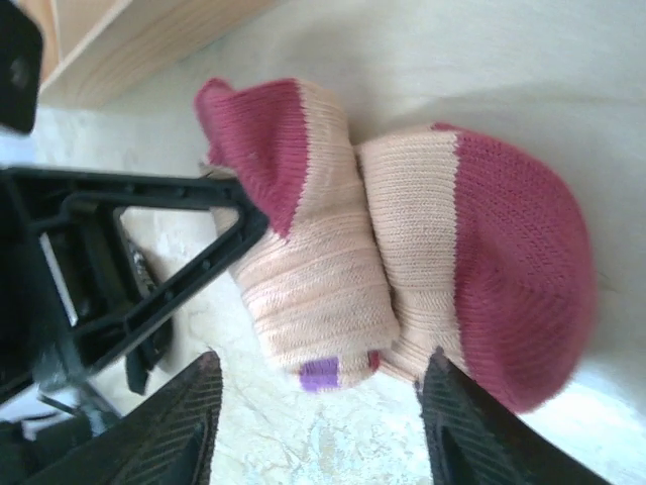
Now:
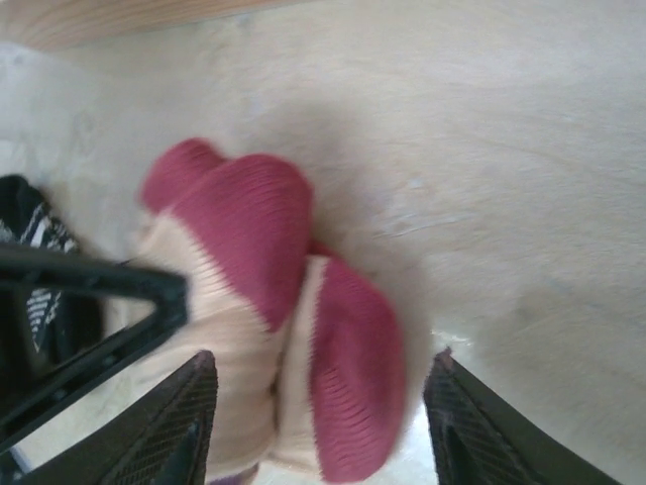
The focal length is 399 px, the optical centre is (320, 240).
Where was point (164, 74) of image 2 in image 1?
[175, 104]
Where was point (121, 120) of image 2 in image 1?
[154, 149]
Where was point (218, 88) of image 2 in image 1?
hidden
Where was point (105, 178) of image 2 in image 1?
hidden
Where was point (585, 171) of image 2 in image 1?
[462, 102]
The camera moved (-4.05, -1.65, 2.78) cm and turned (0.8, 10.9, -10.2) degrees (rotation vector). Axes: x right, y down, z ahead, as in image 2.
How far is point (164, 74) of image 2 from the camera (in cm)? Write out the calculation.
Match in image 1: (175, 104)
Lens distortion: small
Without the rotation = (175, 104) rotated by (-0.8, -10.9, 10.2) degrees = (112, 66)
Disparity in x = 112 − 164 = -52 px
Pixels from centre = 112 − 320 = -208 px
Depth = (focal length × move right − pixels from centre × move ahead) / disparity = (399 × (-4.05) − (-208) × 2.78) / (-52) = (-1615.95 − (-578.24)) / (-52) = -1037.71 / (-52) = 20.0 cm
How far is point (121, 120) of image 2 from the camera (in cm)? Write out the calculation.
Match in image 1: (154, 149)
Lens distortion: small
Without the rotation = (154, 149) rotated by (-0.8, -10.9, 10.2) degrees = (79, 108)
Disparity in x = 79 − 121 = -42 px
Pixels from centre = 79 − 320 = -241 px
Depth = (focal length × move right − pixels from centre × move ahead) / disparity = (399 × (-4.05) − (-241) × 2.78) / (-42) = (-1615.95 − (-669.98)) / (-42) = -945.97 / (-42) = 22.5 cm
